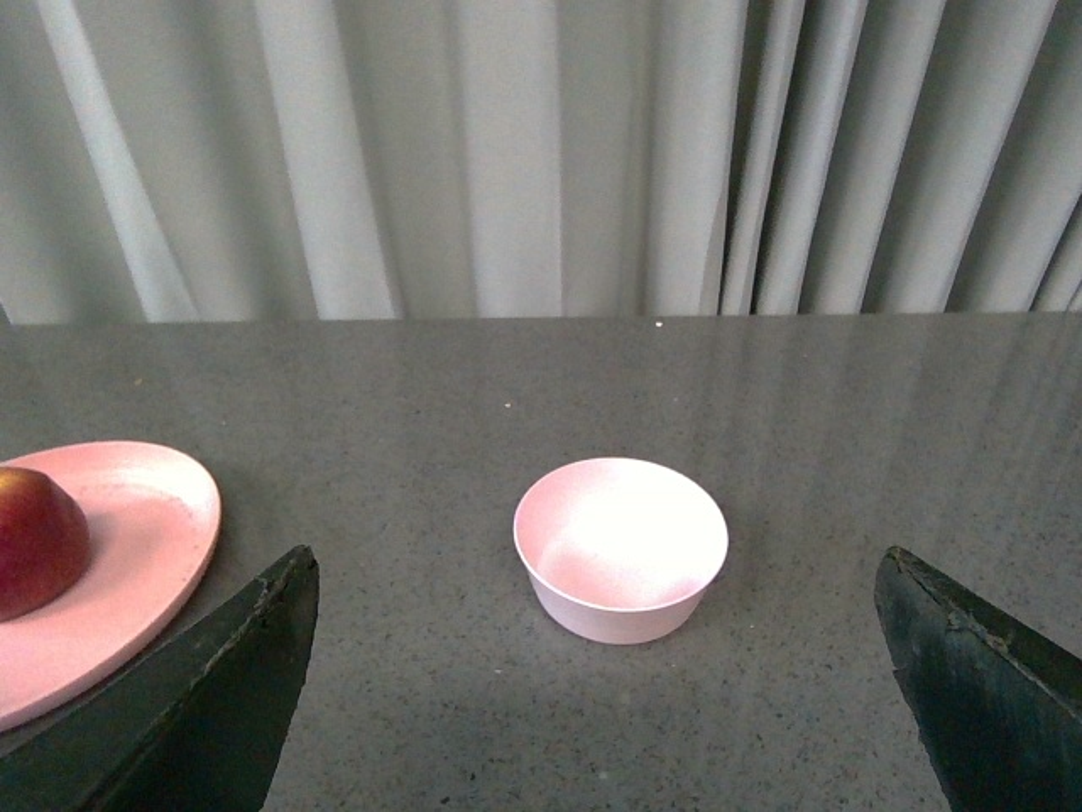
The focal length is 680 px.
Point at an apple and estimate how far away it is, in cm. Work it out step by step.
Position in the image: (43, 523)
Edge pixels: (44, 474), (44, 603)
Size in the image = 603 − 474 = 129 px
Actual size ≈ 7.5 cm
Depth = focal length × actual size ÷ size in the image = 680 × 7.5 ÷ 129 = 39.5 cm
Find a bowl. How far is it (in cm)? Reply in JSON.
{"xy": [621, 542], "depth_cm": 44.1}
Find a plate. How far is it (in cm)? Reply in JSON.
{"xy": [147, 499], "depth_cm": 47.5}
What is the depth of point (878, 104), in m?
0.582
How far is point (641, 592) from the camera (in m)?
0.404
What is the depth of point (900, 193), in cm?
65.3
